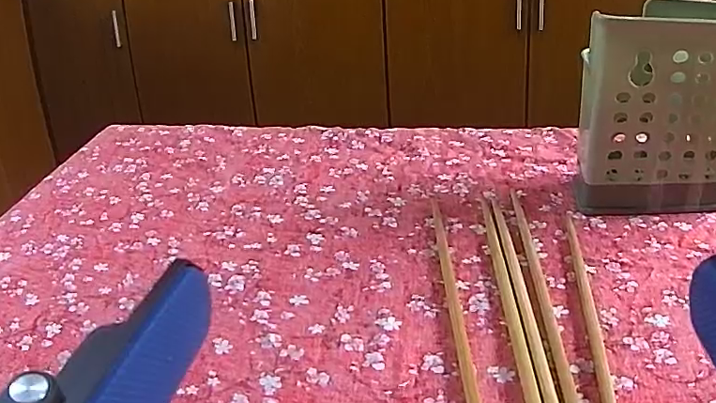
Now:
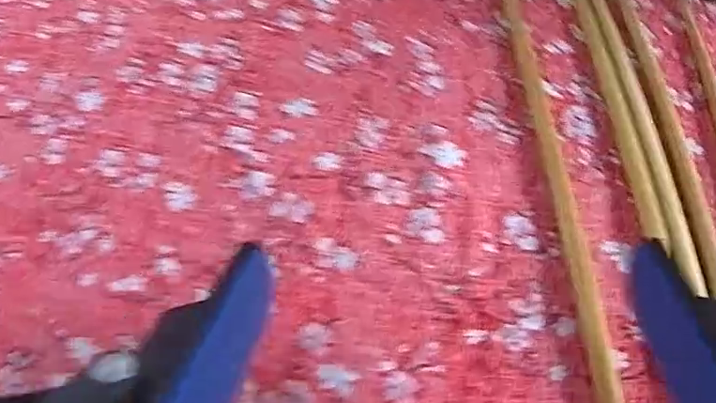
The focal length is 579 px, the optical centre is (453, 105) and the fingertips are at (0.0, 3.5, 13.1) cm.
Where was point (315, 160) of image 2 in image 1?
[308, 328]
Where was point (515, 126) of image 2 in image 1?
[436, 307]
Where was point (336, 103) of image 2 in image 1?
[322, 298]
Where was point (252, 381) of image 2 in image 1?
out of view
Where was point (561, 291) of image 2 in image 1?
[457, 394]
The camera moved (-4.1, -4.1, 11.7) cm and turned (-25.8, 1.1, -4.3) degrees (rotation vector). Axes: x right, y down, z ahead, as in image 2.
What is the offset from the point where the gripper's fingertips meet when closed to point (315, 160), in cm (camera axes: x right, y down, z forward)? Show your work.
Match in image 1: (308, 328)
Lens distortion: too large to triangulate
Estimated depth ≈ 19.0 cm
Right of the camera = (x − centre x) × depth / focal length = (315 − 453) × 19.0 / 579 = -4.5 cm
Down from the camera = (y − centre y) × depth / focal length = (160 − 105) × 19.0 / 579 = 1.8 cm
From the fingertips = (right, down, depth) − fingertips = (-4.5, 1.8, 19.0) − (0.0, 3.5, 13.1) = (-4.5, -1.7, 5.9) cm
Is that point where the fingertips would close? no
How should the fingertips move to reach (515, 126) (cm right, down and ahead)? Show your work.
Match in image 1: (436, 307)
Lens distortion: small
Corrected for the turn = (436, 307) rotated by (25.8, -1.1, 4.3) degrees = (421, 36)
Disparity in x = 421 − 515 = -94 px
Pixels from centre = 421 − 453 = -32 px
Depth = (focal length × move right − pixels from centre × move ahead) / disparity = (579 × (-4.1) − (-32) × 11.7) / (-94) = (-2373.9 − (-374.4)) / (-94) = -1999.5 / (-94) = 21.3 cm
Right of the camera = (x − centre x) × depth / focal length = (515 − 453) × 21.3 / 579 = 2.3 cm
Down from the camera = (y − centre y) × depth / focal length = (126 − 105) × 21.3 / 579 = 0.8 cm
From the fingertips = (right, down, depth) − fingertips = (2.3, 0.8, 21.3) − (0.0, 3.5, 13.1) = (2.3, -2.7, 8.2) cm
Is that point where the fingertips would close? no
